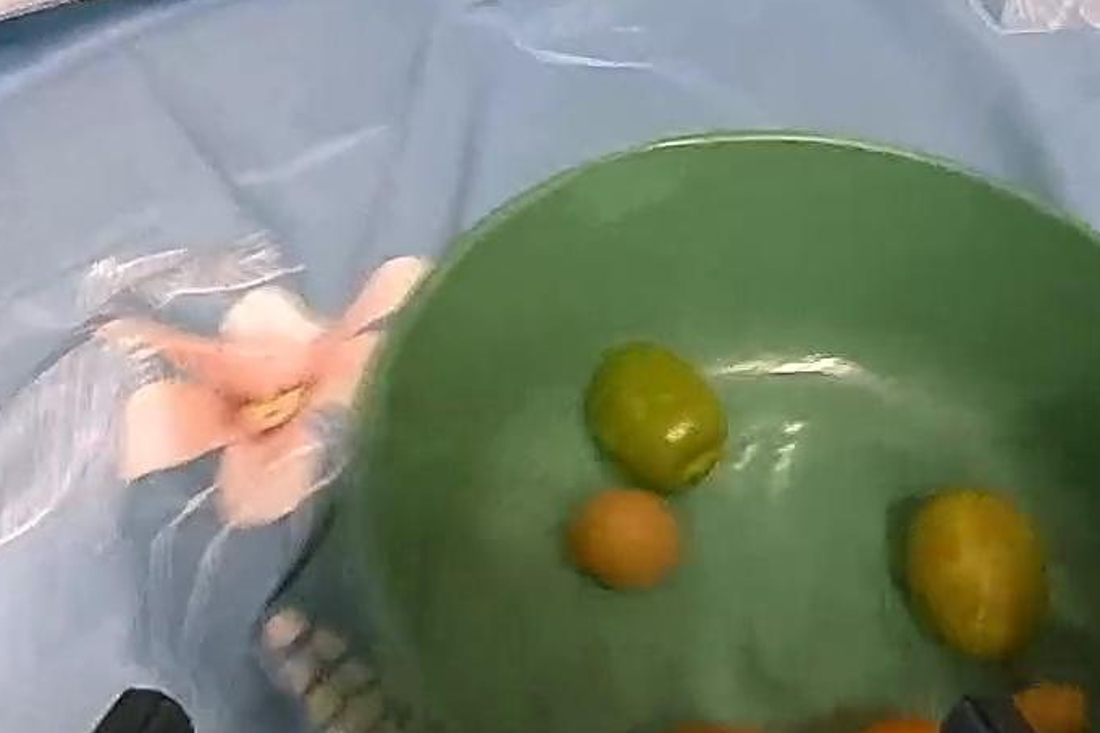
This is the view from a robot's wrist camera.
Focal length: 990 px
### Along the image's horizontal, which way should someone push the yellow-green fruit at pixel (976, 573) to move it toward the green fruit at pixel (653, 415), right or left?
Left.

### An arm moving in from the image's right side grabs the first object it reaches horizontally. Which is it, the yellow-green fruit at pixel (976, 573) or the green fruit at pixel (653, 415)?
The yellow-green fruit.

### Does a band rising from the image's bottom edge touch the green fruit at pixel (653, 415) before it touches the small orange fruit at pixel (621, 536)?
No.

